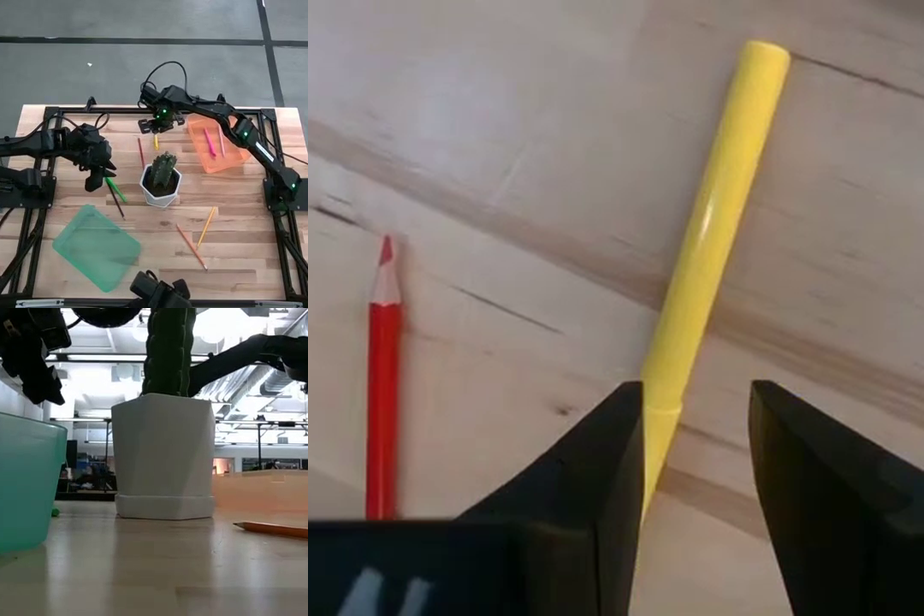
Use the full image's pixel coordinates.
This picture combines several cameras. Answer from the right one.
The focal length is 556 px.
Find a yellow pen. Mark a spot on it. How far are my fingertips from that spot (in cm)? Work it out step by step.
Where the fingertips would meet: at (702, 402), depth ≈ 10.9 cm
Yellow pen: at (703, 250), depth ≈ 11.5 cm
Ahead = object depth − fingertip depth = 11.5 − 10.9 = 0.6 cm
Right of the fingertips ≈ 0.1 cm
Down from the fingertips ≈ -3.0 cm
Distance = √(ahead² + right² + down²) = √(0.6² + 0.1² + (-3.0)²) = 3.1 cm
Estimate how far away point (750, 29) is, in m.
0.107
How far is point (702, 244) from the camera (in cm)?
11.5
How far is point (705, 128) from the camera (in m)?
0.114
